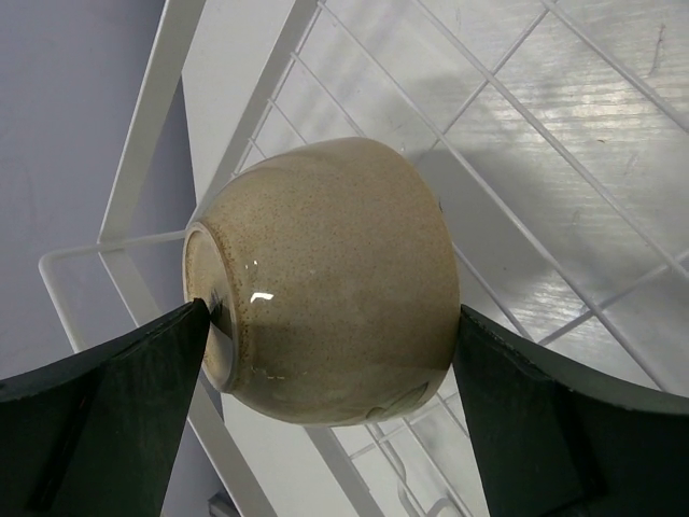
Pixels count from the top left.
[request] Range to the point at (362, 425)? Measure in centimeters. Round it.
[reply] Its depth is about 29 centimeters.
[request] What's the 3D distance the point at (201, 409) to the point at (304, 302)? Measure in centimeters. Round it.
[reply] Approximately 13 centimeters.
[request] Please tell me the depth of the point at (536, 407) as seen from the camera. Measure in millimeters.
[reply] 82 millimeters or so.
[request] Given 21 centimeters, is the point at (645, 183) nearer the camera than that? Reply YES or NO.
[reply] YES.
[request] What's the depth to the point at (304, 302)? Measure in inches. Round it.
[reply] About 4 inches.
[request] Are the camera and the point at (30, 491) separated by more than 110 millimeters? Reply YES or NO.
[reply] NO.
